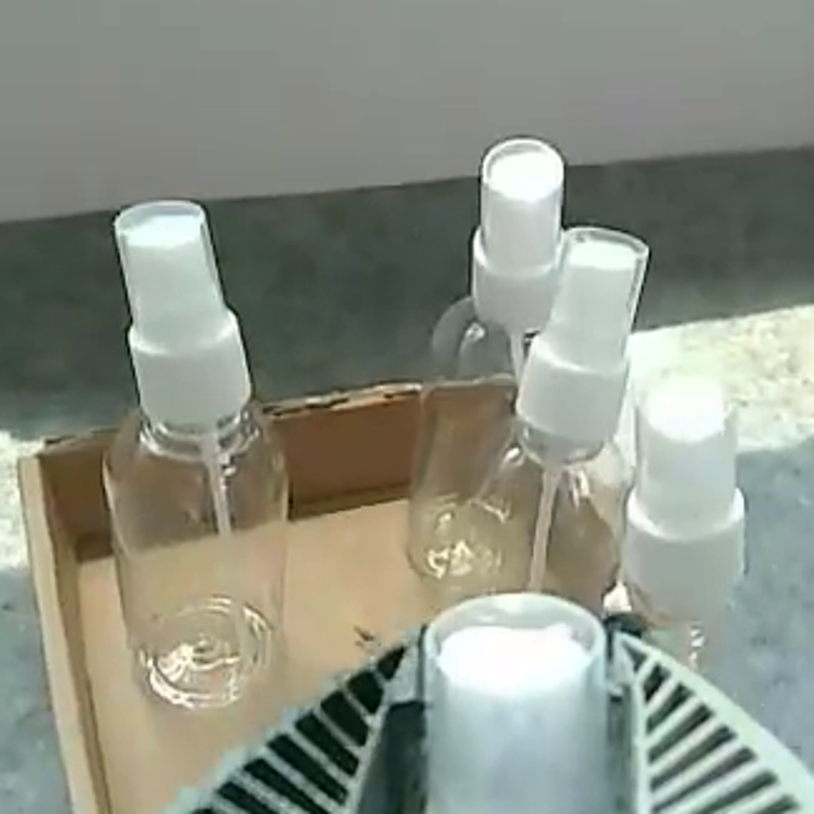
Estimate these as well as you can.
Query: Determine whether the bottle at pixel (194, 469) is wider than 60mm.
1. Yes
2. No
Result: 2
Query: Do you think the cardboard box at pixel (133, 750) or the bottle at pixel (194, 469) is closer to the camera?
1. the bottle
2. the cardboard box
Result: 1
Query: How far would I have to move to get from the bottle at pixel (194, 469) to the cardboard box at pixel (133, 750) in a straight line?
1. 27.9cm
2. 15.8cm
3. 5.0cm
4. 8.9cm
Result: 4
